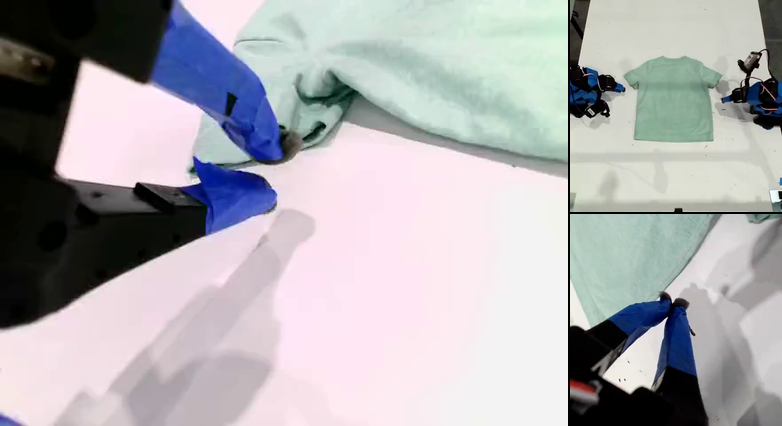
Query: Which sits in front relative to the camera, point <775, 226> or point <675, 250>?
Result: Point <775, 226>.
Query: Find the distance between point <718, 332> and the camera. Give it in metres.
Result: About 0.17 m.
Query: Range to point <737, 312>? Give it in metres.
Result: About 0.16 m.
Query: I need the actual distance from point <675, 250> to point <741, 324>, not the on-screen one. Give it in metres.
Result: About 0.08 m.
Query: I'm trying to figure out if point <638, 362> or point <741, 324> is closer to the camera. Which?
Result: Point <741, 324>.
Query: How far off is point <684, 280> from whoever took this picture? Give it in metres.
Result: About 0.18 m.
